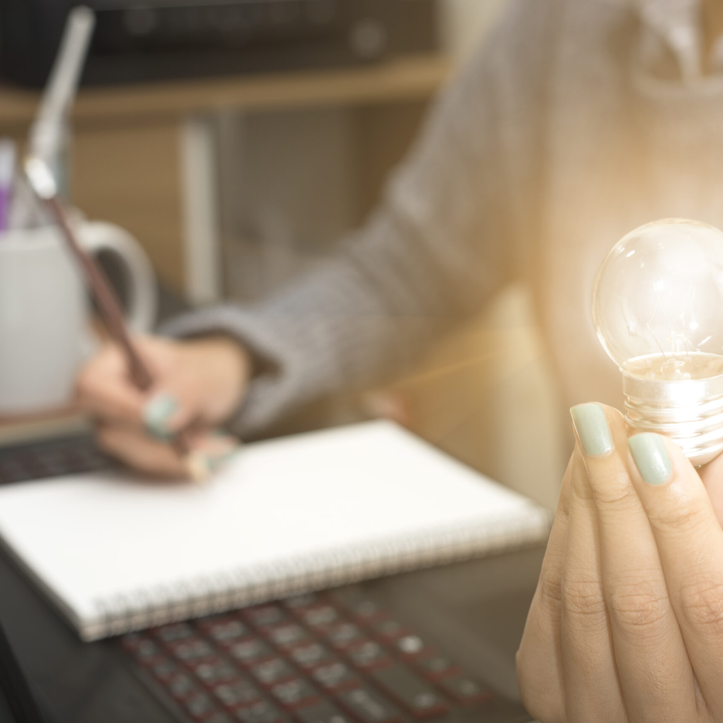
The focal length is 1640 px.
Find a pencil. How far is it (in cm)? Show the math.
Location: (107, 302)
Endpoints: (28, 159), (201, 481)
Size in the image = √((201 - 28)² + (481 - 159)²) = 366 px
Real size ≈ 16.4 cm
Depth = focal length · real size / size in the image = 1640 · 16.4 / 366 = 73.5 cm
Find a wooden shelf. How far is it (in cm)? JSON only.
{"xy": [220, 94], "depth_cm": 134.5}
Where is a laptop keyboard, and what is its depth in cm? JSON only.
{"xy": [30, 462], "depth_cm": 74.5}
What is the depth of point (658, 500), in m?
0.46
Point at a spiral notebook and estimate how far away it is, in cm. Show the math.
Location: (254, 525)
Endpoints: (11, 551), (540, 508)
Size in the image = √((540 - 11)² + (551 - 508)²) = 531 px
Real size ≈ 21.7 cm
Depth = focal length · real size / size in the image = 1640 · 21.7 / 531 = 67.0 cm
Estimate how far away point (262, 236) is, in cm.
147.8
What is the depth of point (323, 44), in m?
1.39
